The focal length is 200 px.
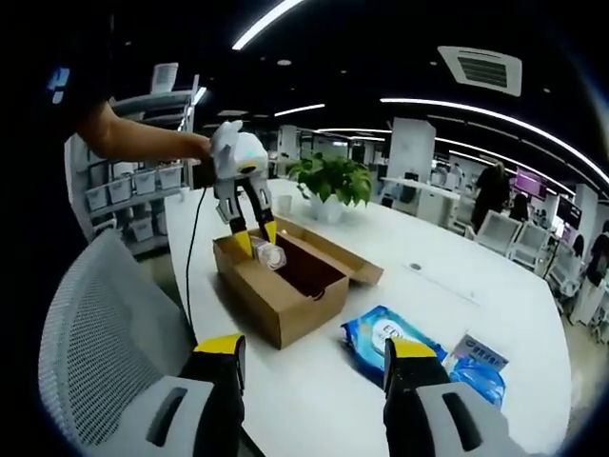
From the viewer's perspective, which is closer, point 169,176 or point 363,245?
point 363,245

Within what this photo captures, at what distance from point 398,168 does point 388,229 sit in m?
5.165

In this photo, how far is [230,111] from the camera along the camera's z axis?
15.356 ft

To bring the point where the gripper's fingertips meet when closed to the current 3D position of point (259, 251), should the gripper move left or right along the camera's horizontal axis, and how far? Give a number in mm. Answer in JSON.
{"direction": "left", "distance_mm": 88}

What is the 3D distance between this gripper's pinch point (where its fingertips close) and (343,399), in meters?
0.190

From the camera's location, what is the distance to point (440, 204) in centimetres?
265.4

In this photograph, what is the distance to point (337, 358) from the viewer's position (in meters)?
0.289

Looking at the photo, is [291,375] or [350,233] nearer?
[291,375]

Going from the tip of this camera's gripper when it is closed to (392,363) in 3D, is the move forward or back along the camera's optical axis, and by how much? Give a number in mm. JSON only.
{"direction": "back", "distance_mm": 55}

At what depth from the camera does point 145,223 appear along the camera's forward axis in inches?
69.23

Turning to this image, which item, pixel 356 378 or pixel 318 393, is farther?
pixel 356 378

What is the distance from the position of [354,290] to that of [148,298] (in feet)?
1.400

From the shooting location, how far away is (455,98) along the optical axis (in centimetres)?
234.0

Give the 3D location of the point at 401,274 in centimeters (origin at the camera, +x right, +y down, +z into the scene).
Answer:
(24.7, 8.6, 52.8)

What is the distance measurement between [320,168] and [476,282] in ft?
2.232

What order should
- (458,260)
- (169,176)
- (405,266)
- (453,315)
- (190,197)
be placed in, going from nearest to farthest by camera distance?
1. (453,315)
2. (405,266)
3. (458,260)
4. (190,197)
5. (169,176)

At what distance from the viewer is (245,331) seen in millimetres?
322

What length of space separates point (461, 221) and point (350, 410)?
320.9 centimetres

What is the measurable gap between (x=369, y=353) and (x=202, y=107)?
6.284m

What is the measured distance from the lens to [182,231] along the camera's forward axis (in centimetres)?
68.1

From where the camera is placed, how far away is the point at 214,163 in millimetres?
239

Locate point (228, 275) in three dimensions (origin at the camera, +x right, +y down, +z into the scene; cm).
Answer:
(-17.7, 6.5, 39.2)

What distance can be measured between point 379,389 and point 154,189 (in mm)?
2529

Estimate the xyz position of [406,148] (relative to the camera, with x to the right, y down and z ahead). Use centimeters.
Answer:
(263.3, -272.1, 478.7)

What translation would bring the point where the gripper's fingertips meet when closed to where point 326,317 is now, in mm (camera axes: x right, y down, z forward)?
(13, 79, 225)

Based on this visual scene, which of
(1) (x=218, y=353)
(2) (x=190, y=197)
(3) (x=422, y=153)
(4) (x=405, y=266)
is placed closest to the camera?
(1) (x=218, y=353)

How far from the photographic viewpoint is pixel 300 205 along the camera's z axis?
1.097m
